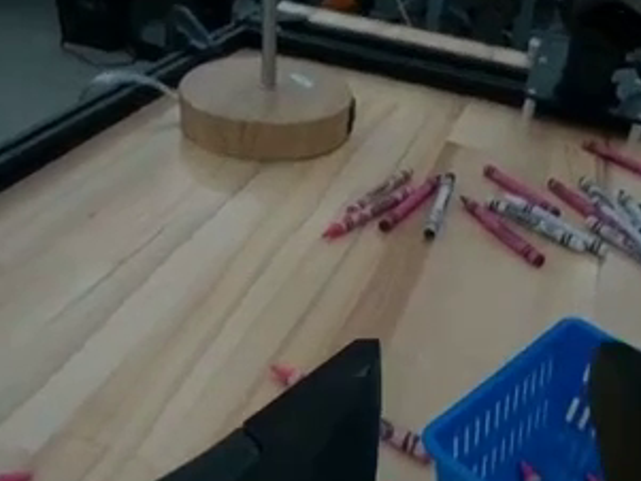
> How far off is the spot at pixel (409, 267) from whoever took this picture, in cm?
43.9 cm
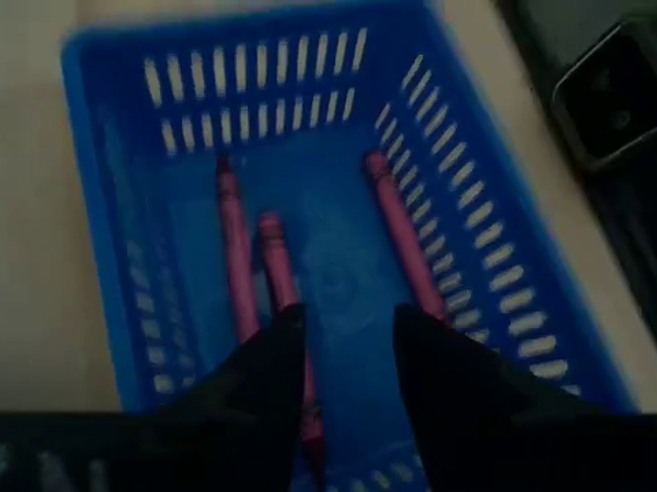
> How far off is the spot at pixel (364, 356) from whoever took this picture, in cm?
15.6 cm
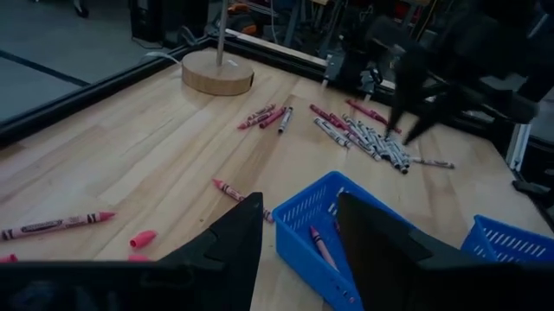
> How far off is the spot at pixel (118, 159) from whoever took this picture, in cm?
34.3 cm
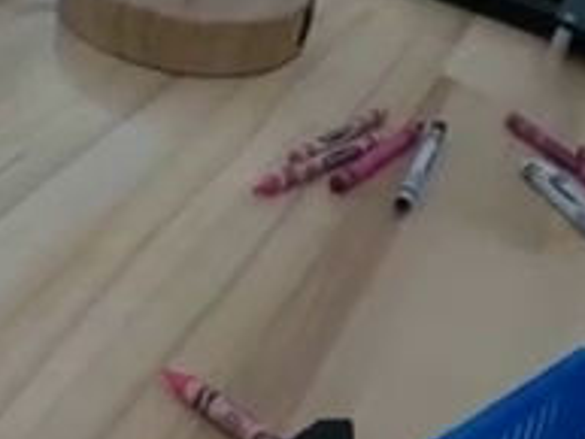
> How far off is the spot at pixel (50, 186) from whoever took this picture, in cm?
43.6 cm
